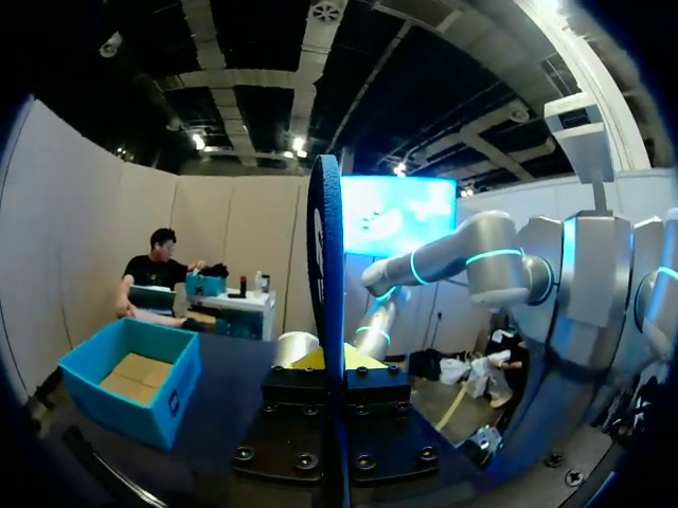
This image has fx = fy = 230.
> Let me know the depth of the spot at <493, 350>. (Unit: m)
It's roughly 1.944 m from the lens.
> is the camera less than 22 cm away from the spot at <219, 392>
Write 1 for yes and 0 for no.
0
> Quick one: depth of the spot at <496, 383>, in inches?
Depth: 56.9 in.
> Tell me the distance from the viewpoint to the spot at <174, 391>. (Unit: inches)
Depth: 12.8 in.
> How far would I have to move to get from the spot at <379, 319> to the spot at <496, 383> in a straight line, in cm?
Somewhere around 188.2 cm.
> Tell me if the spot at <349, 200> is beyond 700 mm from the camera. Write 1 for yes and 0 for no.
1
